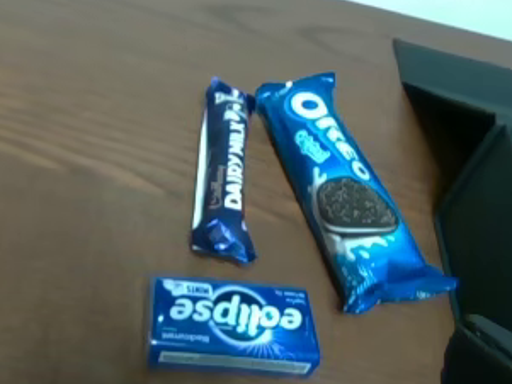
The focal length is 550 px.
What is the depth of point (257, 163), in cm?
36.7
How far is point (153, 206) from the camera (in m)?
0.321
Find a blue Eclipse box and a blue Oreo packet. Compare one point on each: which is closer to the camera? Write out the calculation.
Blue Eclipse box: at (235, 327), depth ≈ 24.6 cm
Blue Oreo packet: at (381, 272), depth ≈ 27.0 cm
Comparison: 24.6 < 27.0
Closer to the camera: blue Eclipse box
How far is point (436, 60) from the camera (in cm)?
52.6
